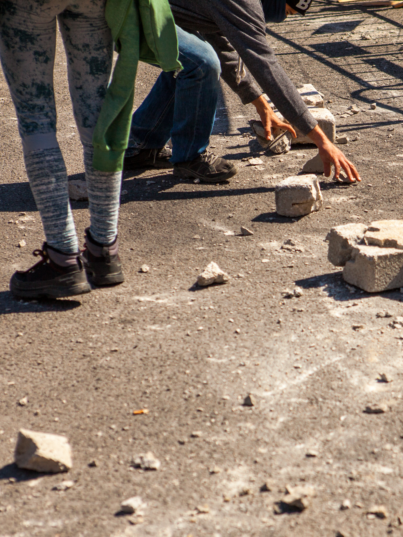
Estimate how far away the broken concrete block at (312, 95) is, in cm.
537.1
